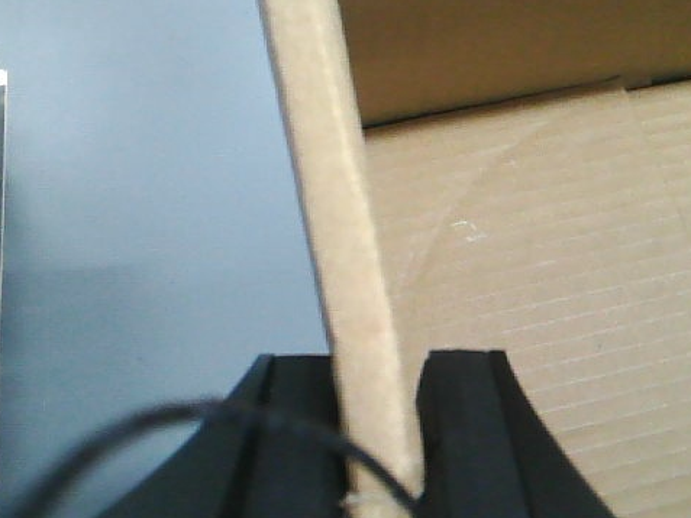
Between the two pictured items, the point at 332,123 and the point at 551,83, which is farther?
the point at 551,83

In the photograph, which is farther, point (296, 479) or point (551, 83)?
point (551, 83)

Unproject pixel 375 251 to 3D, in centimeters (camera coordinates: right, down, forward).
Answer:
(0.4, -0.1, 10.2)

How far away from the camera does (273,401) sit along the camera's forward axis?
10.1 cm

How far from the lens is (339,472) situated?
89 mm

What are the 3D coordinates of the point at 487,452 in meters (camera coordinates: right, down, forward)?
(0.017, 0.023, 0.087)

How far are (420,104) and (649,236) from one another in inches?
4.67

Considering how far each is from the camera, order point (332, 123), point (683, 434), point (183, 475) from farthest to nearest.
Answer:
point (683, 434), point (332, 123), point (183, 475)

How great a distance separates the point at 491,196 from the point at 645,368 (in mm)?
97

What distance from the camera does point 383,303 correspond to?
100 mm

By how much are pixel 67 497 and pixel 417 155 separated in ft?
1.768

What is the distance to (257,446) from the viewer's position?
9.1 centimetres

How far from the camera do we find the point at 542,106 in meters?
0.335

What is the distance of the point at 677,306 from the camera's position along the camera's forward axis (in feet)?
1.012

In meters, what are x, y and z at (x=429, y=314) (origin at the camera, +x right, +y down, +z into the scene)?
(0.035, 0.023, 0.300)

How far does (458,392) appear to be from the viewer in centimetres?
9.9

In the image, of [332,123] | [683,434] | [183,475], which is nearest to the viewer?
[183,475]

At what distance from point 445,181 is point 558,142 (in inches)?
2.31

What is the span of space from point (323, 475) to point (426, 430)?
0.015 meters

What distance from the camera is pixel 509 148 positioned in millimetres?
328

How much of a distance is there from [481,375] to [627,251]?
9.38 inches

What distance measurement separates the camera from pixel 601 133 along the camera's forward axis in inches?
13.06

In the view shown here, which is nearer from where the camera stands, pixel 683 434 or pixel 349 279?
pixel 349 279
